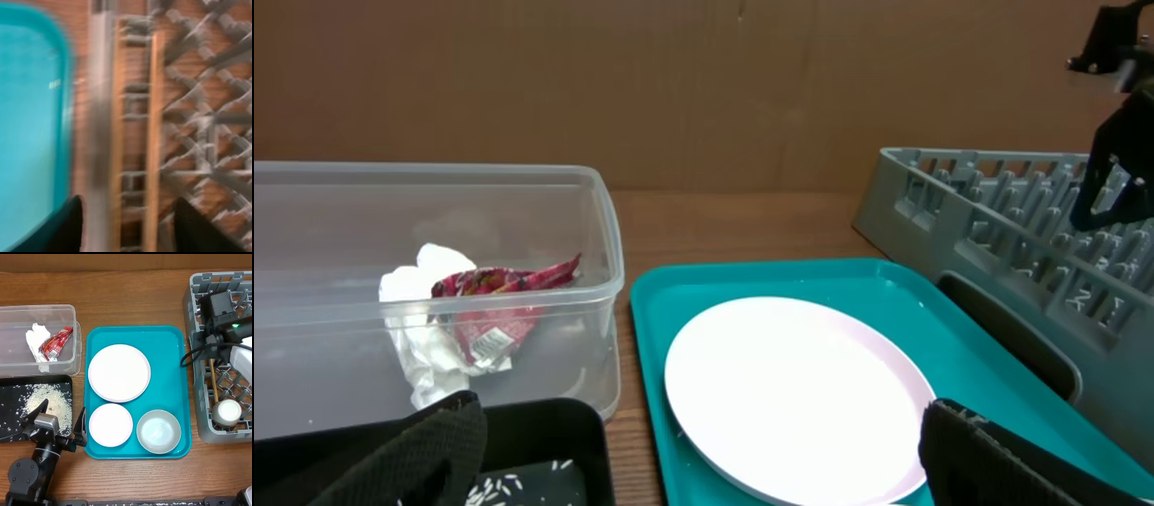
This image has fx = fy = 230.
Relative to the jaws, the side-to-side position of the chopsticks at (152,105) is 2 cm right.
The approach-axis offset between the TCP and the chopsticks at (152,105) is 13 cm.
